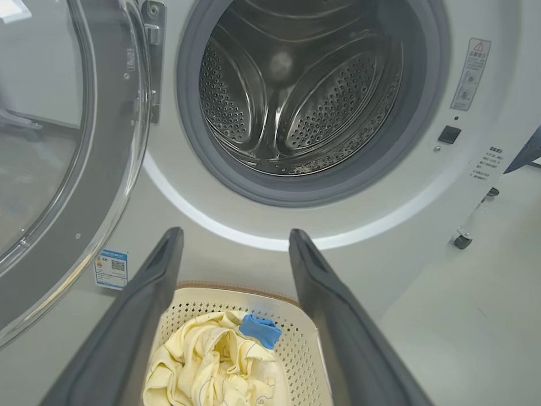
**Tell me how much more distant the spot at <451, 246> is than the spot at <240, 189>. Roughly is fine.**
0.69 m

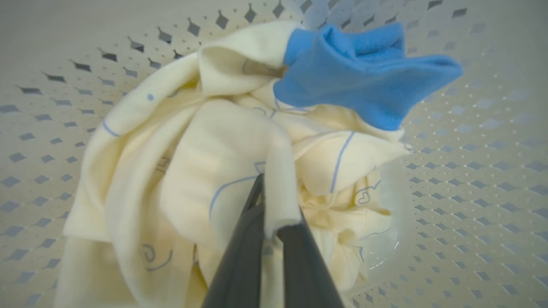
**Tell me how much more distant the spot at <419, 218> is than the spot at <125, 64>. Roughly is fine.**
0.06 m

